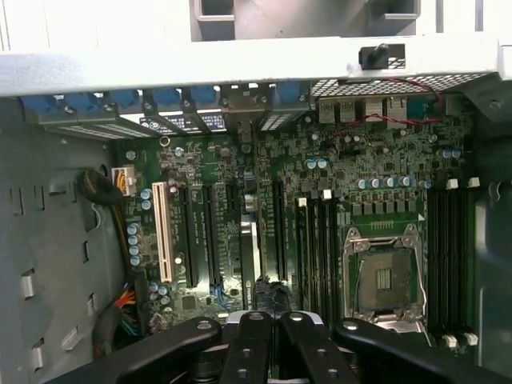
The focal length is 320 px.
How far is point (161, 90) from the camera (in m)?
0.152
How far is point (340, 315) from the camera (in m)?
0.296
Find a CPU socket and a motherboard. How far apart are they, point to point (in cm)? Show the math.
CPU socket: pixel (385, 294), depth ≈ 29.6 cm
Motherboard: pixel (347, 216), depth ≈ 28.9 cm
Difference in the image plane ≈ 8.3 cm
Depth difference = 29.6 − 28.9 = 0.7 cm
Total distance = √(difference in the image plane² + depth difference²) = √(8.3² + 0.7²) = 8.3 cm
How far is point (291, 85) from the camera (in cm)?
15.4
